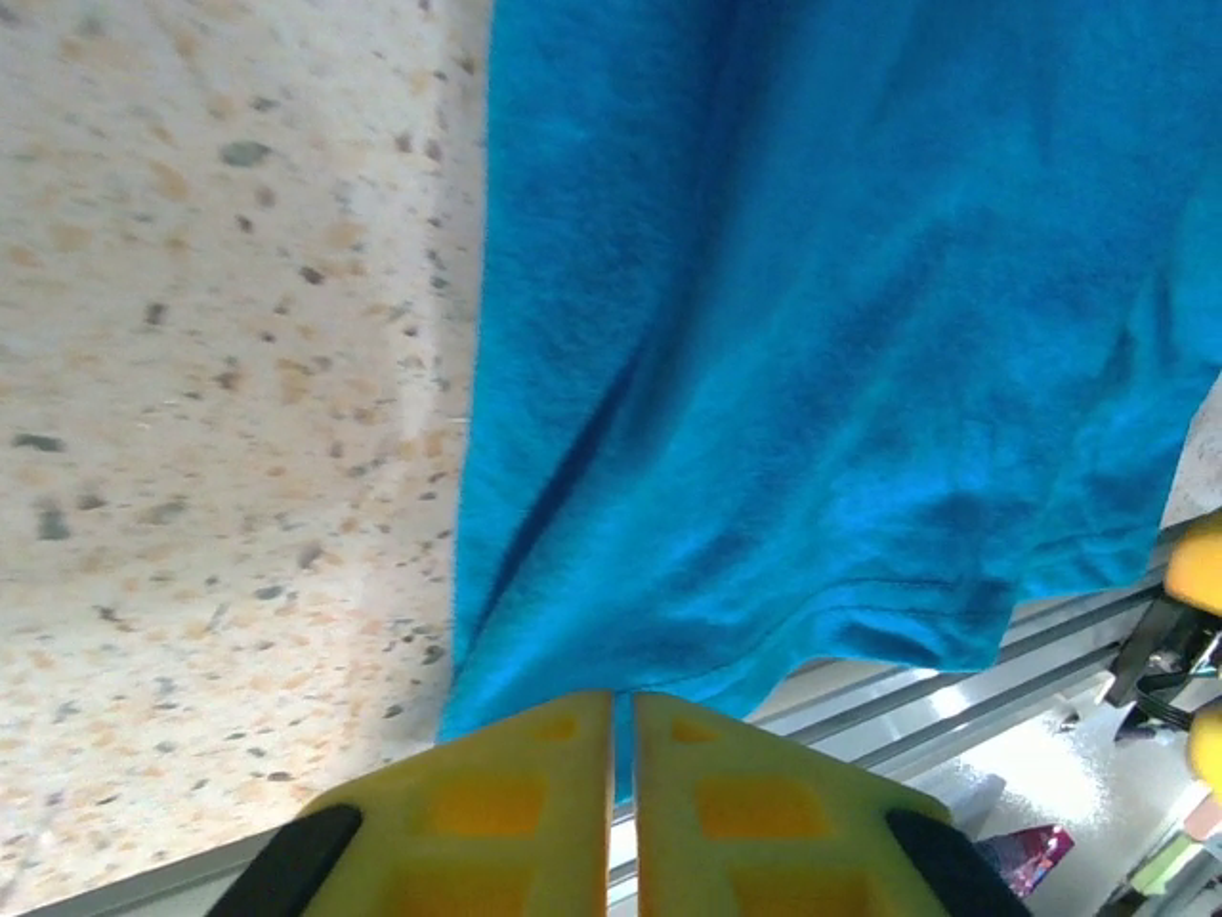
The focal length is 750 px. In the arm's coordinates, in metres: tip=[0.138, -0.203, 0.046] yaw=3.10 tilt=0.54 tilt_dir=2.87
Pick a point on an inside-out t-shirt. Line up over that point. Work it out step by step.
Inside-out t-shirt: pixel (821, 344)
Spot straight below the gripper: (527, 591)
Offset right in the image ≈ 0.057 m
Offset up in the image ≈ 0.026 m
Image right, in the arm's axes = (cos(yaw), sin(yaw)) = (cos(3.10), sin(3.10)) = (-0.999, 0.042)
Image up, in the arm's axes = (-sin(yaw), cos(yaw)) = (-0.042, -0.999)
Move = offset right × image right + offset up × image up = 0.057 × (-0.999, 0.042) + 0.026 × (-0.042, -0.999) = (-0.058, -0.024) m
Goal = tip + move = (0.138, -0.203) + (-0.058, -0.024) = (0.080, -0.227) m
Length of the move = √((-0.058)² + (-0.024)²) = 0.063 m
Lined up before moving (within 0.02 m)? 0.063 ≥ 0.02, so no
